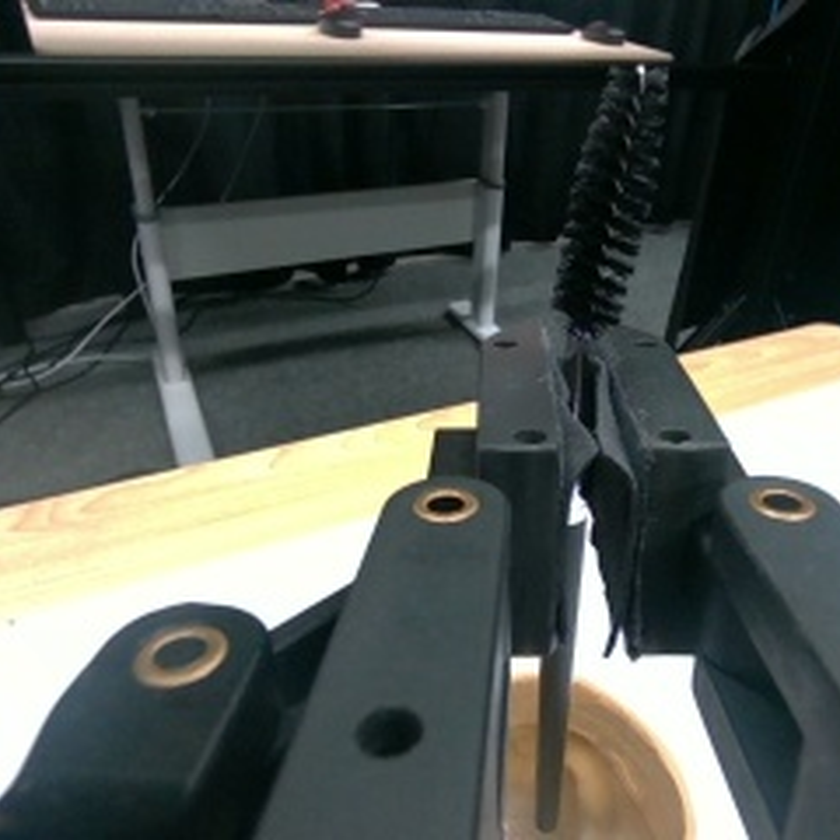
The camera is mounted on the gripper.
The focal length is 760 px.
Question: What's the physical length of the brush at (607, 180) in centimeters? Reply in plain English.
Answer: I make the brush at (607, 180) about 3.8 cm.

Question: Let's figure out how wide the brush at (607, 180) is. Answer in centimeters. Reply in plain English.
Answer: Maybe 1.1 cm.

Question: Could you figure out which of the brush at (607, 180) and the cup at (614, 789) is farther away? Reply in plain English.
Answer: I'd go with the cup.

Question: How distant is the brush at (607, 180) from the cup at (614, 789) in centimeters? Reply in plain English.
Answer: About 15.0 cm apart.

